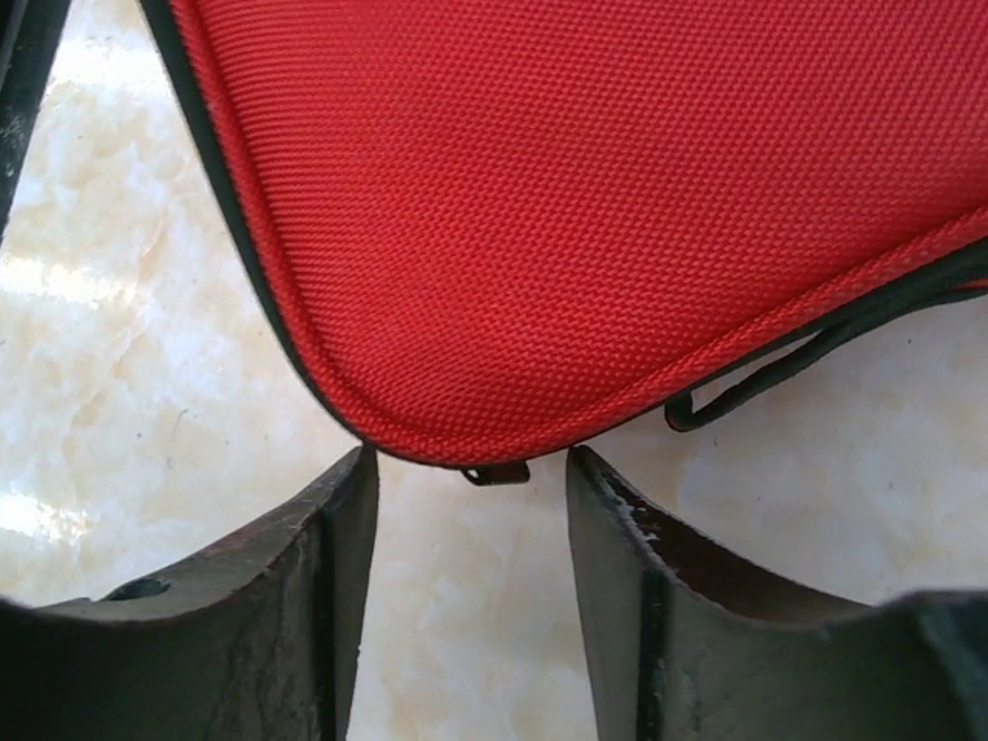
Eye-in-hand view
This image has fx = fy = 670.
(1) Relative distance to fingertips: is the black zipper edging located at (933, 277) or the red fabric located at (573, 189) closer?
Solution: red fabric
